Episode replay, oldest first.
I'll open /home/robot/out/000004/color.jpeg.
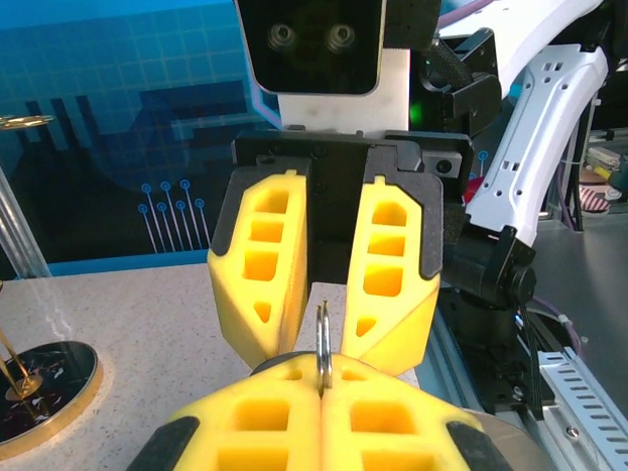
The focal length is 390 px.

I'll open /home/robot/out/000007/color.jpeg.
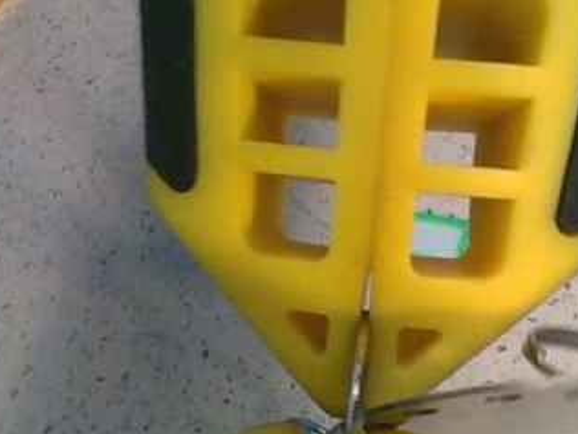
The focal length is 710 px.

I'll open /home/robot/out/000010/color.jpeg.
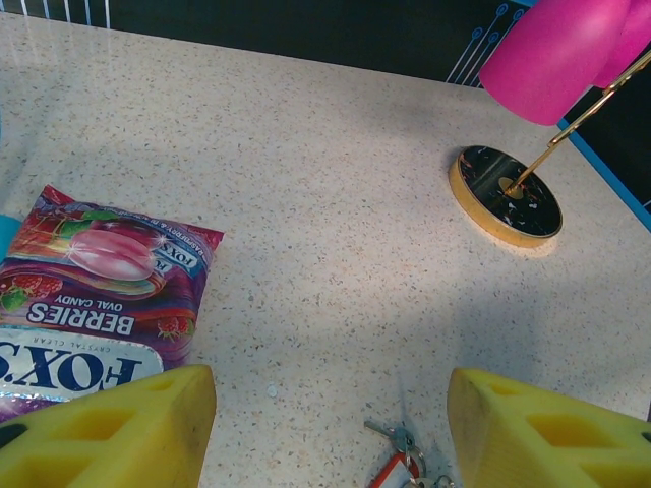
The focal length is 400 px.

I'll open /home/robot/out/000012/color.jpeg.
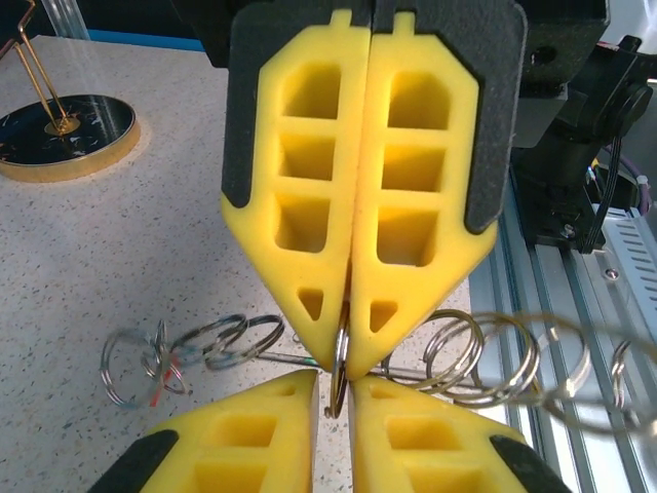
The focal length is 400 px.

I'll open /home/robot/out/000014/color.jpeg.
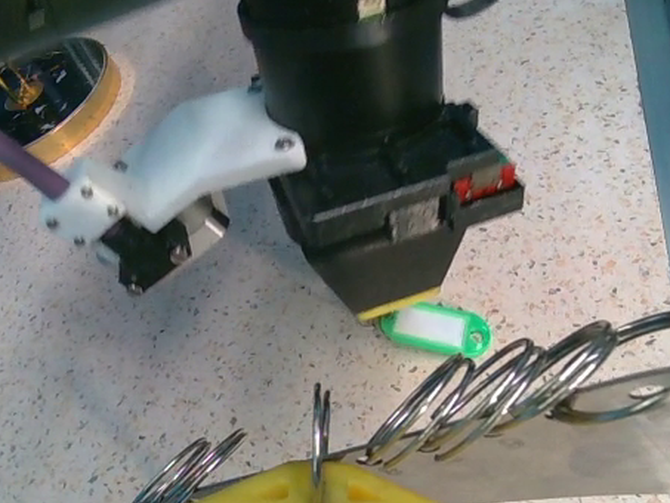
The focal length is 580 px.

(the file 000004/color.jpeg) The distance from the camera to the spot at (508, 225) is 371 millimeters.
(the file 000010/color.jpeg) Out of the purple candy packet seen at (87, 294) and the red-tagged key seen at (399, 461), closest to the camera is the purple candy packet.
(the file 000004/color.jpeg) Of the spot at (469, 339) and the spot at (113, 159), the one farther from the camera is the spot at (113, 159).
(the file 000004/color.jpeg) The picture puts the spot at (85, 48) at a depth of 619 millimeters.
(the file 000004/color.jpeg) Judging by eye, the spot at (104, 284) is 680 millimeters from the camera.
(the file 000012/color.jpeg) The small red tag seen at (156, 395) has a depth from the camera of 260 millimeters.
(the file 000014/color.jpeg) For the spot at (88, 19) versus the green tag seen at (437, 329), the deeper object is the green tag seen at (437, 329).
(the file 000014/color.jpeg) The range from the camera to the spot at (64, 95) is 455 millimeters.
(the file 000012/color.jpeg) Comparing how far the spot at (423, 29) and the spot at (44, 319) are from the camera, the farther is the spot at (44, 319).
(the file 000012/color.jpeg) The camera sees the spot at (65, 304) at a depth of 307 millimeters.
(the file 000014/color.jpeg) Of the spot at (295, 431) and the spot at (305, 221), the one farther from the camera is the spot at (295, 431).
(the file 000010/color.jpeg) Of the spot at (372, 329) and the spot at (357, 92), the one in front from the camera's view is the spot at (372, 329).
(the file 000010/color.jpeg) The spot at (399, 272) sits 375 millimeters from the camera.
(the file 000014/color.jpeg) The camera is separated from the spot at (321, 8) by 144 millimeters.
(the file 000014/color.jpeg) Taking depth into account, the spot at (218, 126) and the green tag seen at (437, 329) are 134 millimeters apart.
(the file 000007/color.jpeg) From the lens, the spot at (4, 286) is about 350 millimeters away.
